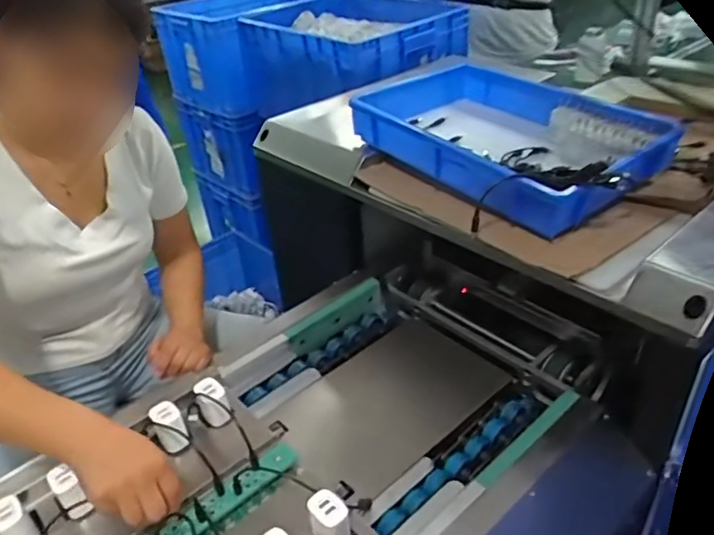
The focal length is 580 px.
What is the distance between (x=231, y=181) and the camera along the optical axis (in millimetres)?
1950

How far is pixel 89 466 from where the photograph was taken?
565 mm

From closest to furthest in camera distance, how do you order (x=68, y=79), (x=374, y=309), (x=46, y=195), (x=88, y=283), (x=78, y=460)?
(x=78, y=460)
(x=68, y=79)
(x=46, y=195)
(x=88, y=283)
(x=374, y=309)

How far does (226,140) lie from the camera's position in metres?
1.855

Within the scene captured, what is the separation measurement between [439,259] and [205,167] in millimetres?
1278

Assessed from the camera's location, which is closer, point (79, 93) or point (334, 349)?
point (79, 93)

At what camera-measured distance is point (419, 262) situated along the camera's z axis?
3.367 ft

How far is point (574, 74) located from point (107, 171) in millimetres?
1128

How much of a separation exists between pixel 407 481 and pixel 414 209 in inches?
15.09

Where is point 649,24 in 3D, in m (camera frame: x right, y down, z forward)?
(0.707, -0.587, 1.396)

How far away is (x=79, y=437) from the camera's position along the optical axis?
582 mm

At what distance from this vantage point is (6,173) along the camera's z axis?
0.723 metres

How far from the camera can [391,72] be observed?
1.364 metres

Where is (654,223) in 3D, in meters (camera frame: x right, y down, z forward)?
(0.395, -0.059, 0.767)

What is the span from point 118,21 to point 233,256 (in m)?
1.234

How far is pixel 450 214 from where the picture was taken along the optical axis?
842mm

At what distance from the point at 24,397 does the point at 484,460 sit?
531 millimetres

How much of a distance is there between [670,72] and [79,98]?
127.6 cm

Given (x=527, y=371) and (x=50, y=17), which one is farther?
(x=527, y=371)

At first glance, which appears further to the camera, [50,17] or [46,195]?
[46,195]

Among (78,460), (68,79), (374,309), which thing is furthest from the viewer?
(374,309)

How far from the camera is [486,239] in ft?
2.489

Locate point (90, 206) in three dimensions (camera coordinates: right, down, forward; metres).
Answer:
(-0.378, -0.086, 0.819)
